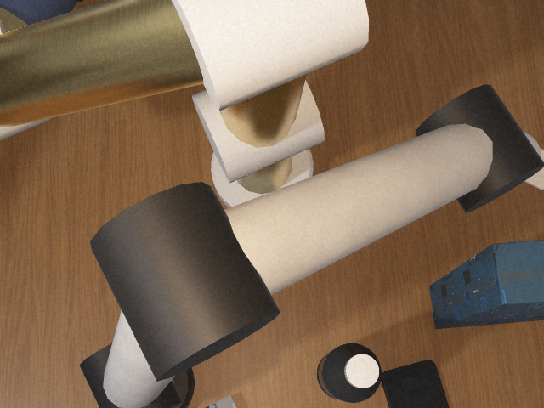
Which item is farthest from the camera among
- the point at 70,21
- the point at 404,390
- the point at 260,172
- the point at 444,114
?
the point at 404,390

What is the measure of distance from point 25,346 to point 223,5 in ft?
1.997

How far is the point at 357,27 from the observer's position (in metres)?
0.448

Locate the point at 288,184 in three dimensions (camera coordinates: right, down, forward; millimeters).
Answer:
(21, -25, 886)

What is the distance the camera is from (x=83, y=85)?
0.522 metres

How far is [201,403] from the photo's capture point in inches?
33.69

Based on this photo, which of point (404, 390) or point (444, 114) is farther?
point (404, 390)

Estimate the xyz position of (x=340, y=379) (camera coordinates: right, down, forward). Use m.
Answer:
(0.067, 0.172, 0.692)

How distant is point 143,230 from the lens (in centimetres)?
36.3

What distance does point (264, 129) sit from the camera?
635 mm

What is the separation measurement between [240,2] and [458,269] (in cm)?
43.0

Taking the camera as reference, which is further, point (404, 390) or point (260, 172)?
point (404, 390)

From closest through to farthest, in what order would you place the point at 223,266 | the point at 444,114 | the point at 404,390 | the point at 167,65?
the point at 223,266
the point at 167,65
the point at 444,114
the point at 404,390

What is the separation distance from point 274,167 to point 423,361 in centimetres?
30.3

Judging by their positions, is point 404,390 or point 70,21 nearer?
point 70,21

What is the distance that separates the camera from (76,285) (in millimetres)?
893

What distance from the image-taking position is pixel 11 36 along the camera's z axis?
55.6 cm

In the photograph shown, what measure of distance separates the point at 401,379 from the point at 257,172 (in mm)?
306

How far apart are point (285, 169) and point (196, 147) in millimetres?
162

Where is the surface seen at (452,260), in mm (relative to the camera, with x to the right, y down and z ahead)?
(229, 72, 895)

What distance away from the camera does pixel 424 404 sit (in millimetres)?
844

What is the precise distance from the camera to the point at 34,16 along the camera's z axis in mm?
629

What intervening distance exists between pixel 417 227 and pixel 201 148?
0.985 ft
